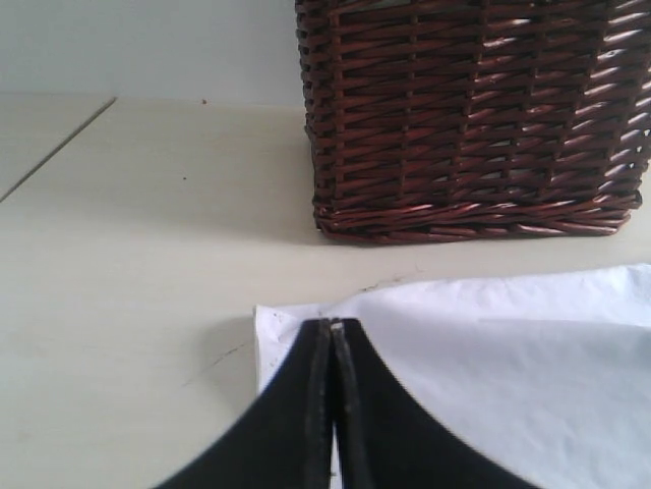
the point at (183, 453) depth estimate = 0.274m.
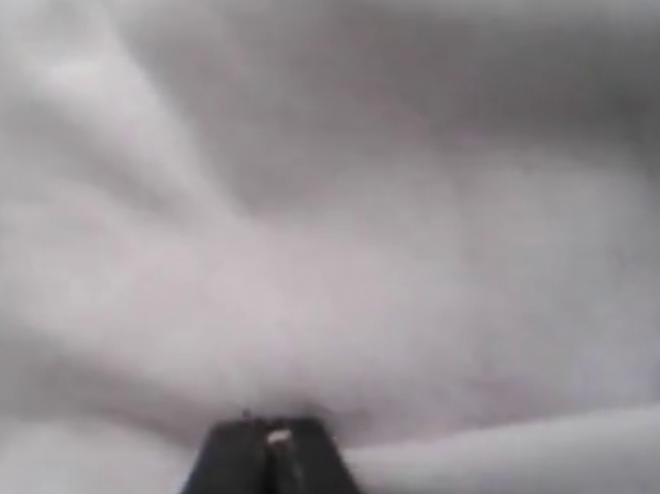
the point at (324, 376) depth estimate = 0.115m.
